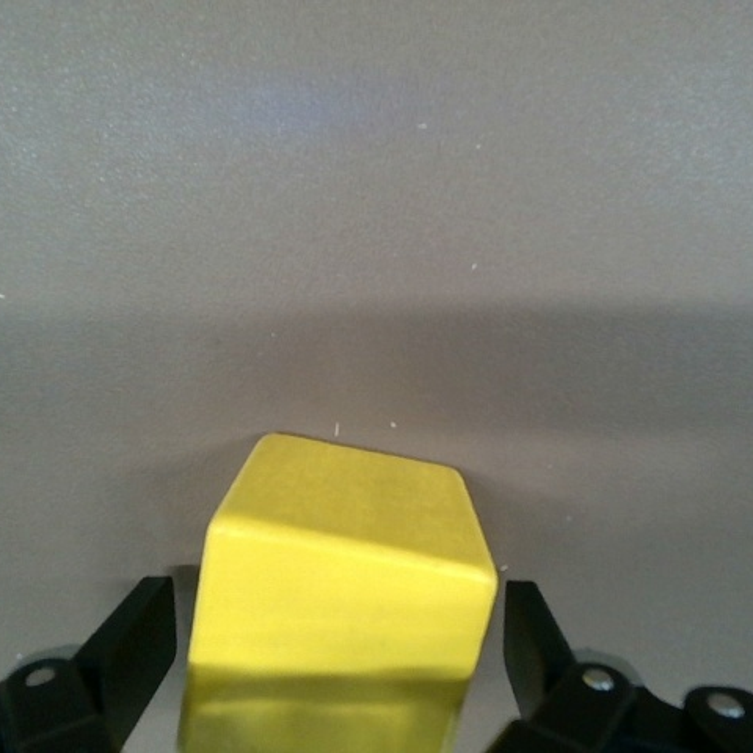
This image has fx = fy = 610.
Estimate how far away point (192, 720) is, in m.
0.106
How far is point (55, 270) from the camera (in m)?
0.135
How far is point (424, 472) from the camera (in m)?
0.139
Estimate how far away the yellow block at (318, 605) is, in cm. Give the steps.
Real span ~ 4.8 cm
Edges: (199, 588), (483, 630)
Apparent span = sqrt((483 - 199)**2 + (630 - 588)**2) = 287 px
Depth = focal length * real span / apparent span = 610 * 4.8 / 287 = 10.2 cm
